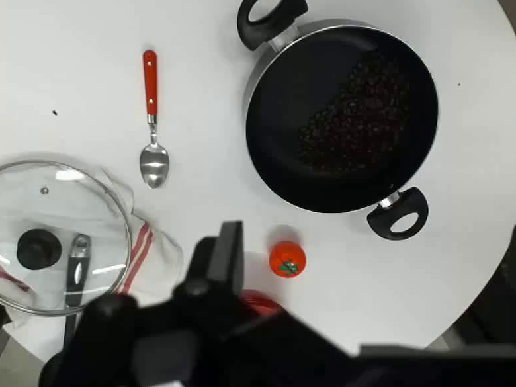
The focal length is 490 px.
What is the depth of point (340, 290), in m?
0.840
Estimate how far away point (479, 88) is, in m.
0.704
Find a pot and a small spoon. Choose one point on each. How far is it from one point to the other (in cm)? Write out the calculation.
Pot: at (339, 96), depth ≈ 67.5 cm
Small spoon: at (154, 163), depth ≈ 68.6 cm
Difference in the image plane ≈ 27.6 cm
Depth difference = 68.6 - 67.5 = 1.1 cm
Total distance = √(difference in the image plane² + depth difference²) = √(27.6² + 1.1²) = 27.6 cm
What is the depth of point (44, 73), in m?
0.621
